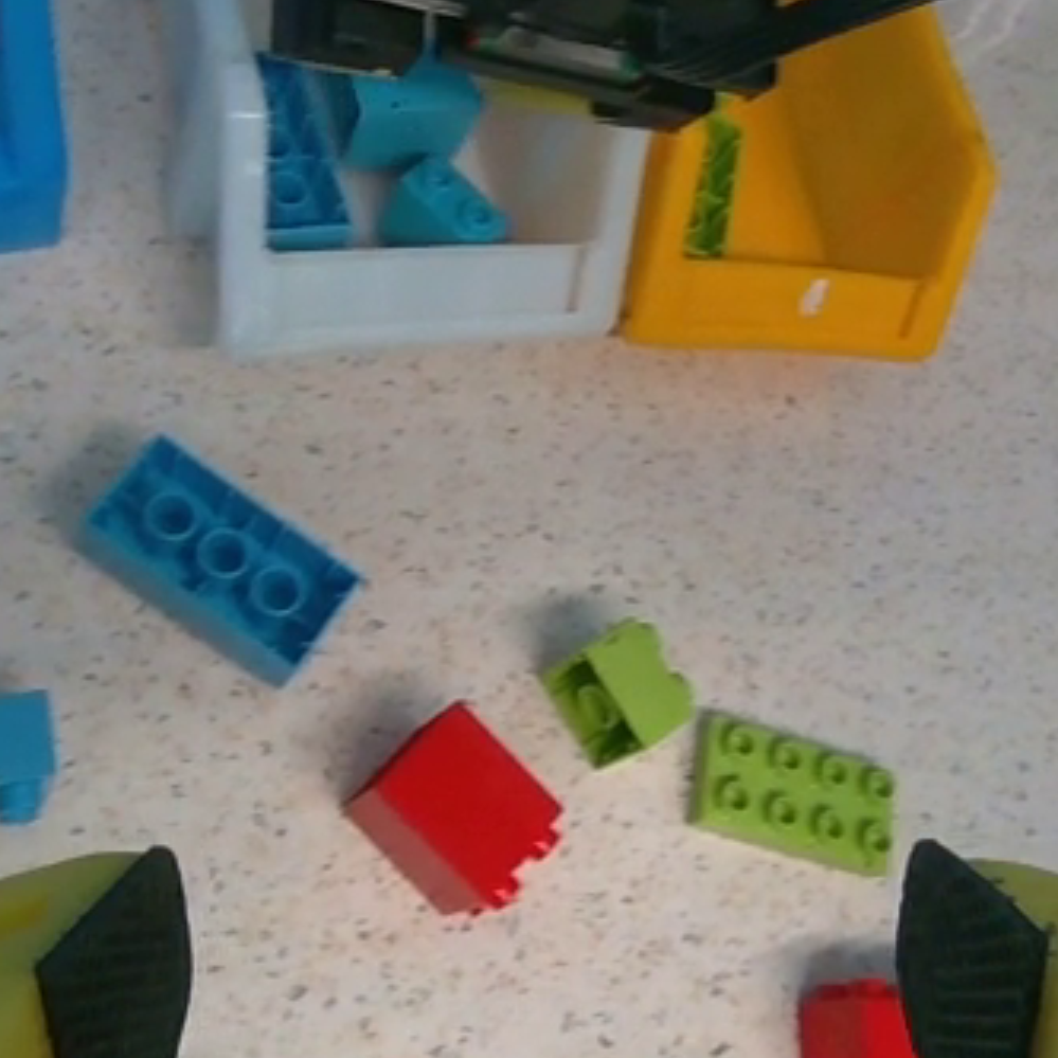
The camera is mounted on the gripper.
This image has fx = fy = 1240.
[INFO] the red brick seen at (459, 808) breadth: 4.2cm
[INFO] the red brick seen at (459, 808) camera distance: 29.6cm
